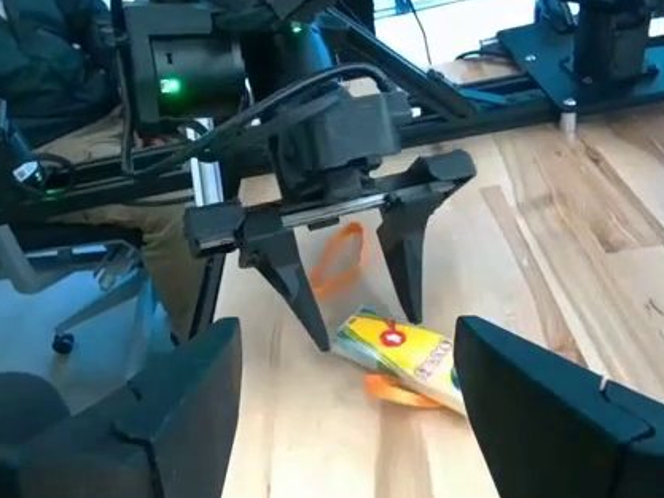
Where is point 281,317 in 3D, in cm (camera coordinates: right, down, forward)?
(-3.6, 4.8, 35.8)

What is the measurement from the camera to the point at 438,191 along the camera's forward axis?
31.6 cm

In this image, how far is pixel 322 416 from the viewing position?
293mm

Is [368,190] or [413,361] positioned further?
[368,190]

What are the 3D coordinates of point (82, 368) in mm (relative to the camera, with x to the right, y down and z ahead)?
(-738, 352, 1481)

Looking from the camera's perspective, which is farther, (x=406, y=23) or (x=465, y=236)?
(x=406, y=23)

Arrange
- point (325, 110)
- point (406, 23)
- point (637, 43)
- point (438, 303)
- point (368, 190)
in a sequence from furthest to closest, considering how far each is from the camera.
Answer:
point (406, 23) > point (637, 43) > point (438, 303) > point (368, 190) > point (325, 110)

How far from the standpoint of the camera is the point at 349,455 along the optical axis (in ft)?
0.892

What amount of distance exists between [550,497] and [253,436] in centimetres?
24.0

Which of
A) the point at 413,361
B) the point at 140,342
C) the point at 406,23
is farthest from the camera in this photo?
the point at 140,342

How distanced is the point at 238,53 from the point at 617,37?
0.345 m

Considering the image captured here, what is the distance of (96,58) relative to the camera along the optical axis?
3.906 ft

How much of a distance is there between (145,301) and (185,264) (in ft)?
1.942

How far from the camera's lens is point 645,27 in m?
0.440

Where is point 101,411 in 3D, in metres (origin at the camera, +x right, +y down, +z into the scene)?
(-0.029, 0.021, 0.064)

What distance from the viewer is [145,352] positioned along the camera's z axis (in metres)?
1.437

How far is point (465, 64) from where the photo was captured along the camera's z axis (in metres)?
0.613

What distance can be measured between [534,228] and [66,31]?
118.4cm

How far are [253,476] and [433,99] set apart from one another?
0.349 m

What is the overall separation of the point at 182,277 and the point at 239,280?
68.3 cm

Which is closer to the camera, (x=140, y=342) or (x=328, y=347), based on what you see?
(x=328, y=347)

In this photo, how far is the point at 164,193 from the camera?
51.1 centimetres

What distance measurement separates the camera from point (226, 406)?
0.292 ft
